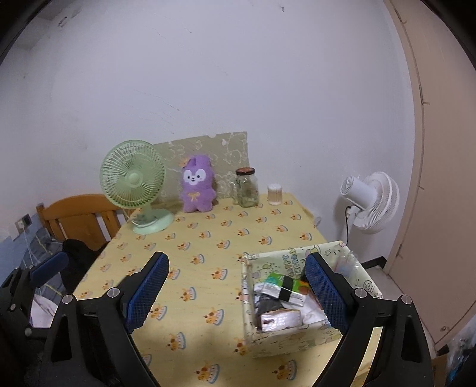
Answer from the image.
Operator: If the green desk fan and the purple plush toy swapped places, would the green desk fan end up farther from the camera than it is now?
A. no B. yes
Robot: B.
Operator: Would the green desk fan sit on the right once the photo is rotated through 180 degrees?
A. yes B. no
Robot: A.
